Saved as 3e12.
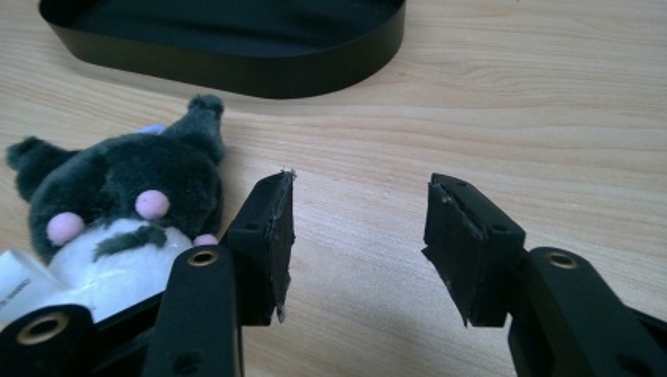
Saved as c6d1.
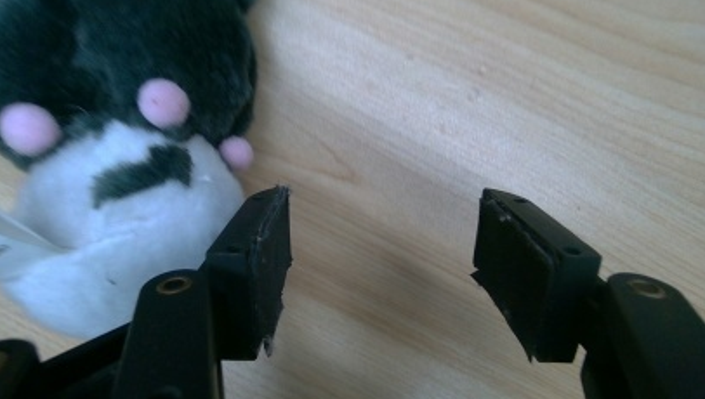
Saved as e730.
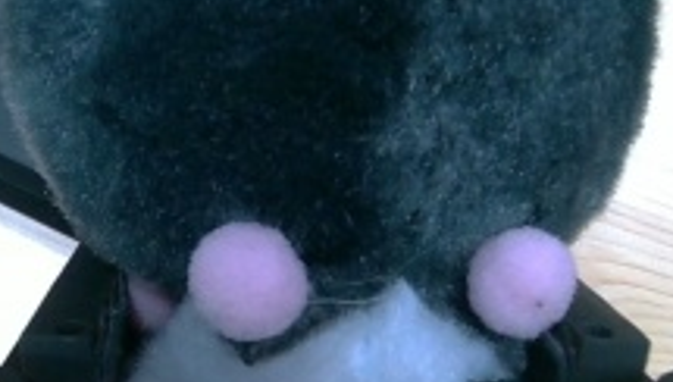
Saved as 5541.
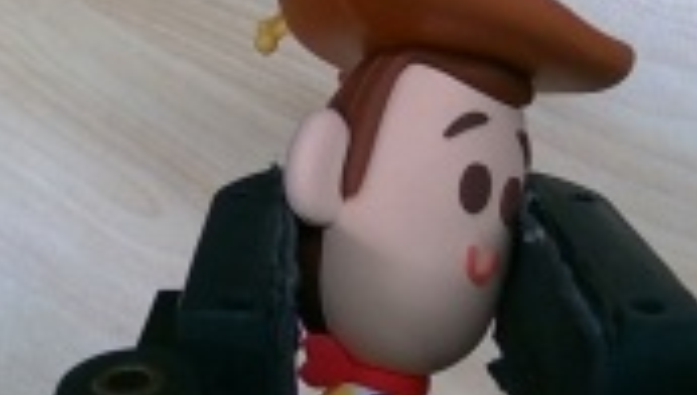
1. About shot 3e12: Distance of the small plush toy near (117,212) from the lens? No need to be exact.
around 12 centimetres
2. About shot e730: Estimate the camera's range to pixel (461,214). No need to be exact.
around 7 centimetres
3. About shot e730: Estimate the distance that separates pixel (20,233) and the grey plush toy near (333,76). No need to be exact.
around 21 centimetres
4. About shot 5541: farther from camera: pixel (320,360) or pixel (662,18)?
pixel (662,18)
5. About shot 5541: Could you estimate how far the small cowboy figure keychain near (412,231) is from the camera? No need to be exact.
around 10 centimetres
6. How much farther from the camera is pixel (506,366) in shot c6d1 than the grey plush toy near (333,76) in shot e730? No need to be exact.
6 centimetres
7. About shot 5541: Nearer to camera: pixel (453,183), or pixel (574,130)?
pixel (453,183)
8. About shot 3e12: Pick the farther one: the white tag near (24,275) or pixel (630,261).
pixel (630,261)
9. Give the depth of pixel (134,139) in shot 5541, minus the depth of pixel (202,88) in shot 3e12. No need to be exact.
6 centimetres
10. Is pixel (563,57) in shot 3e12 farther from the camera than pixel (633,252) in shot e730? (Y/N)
N
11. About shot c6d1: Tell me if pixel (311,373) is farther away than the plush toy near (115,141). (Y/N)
Y
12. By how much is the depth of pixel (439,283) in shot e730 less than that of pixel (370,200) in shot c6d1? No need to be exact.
5 centimetres
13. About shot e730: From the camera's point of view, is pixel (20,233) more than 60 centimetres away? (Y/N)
N
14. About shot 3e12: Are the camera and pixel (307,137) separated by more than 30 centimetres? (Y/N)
N
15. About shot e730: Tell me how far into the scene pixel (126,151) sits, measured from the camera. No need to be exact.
around 7 centimetres
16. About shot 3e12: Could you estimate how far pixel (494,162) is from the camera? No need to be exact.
around 17 centimetres
